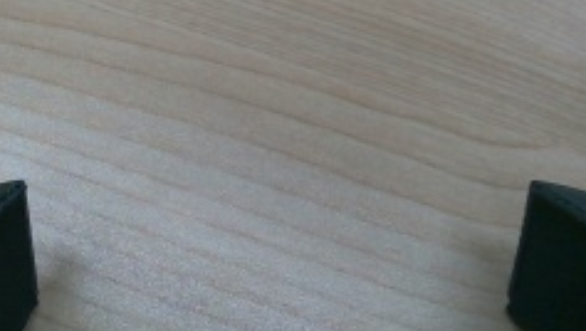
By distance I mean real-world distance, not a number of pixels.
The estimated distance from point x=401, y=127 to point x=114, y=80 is 2.5 inches.
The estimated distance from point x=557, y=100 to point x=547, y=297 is 2.4 inches.
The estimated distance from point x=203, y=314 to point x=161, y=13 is 2.9 inches.
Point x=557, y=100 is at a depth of 5.0 inches.
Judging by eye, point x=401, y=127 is 4.7 inches from the camera.
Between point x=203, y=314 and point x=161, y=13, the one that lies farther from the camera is point x=161, y=13.
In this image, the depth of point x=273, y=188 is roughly 4.3 inches.
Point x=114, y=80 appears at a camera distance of 4.6 inches.
